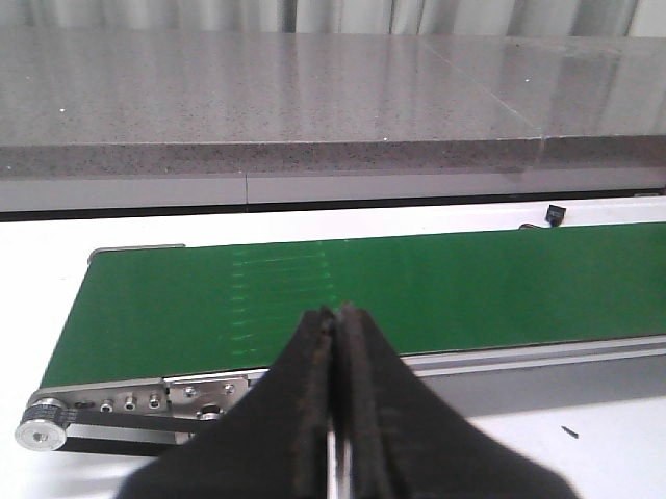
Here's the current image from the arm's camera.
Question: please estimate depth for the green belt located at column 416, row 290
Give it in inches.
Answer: 16.4

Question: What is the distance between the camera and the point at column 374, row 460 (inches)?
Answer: 2.6

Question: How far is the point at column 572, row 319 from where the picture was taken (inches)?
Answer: 15.5

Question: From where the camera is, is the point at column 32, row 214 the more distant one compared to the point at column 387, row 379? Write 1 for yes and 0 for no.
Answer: 1

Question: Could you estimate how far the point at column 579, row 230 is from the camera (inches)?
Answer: 20.0

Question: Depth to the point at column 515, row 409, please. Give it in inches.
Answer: 16.1

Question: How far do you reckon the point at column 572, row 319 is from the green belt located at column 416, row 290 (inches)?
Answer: 4.7

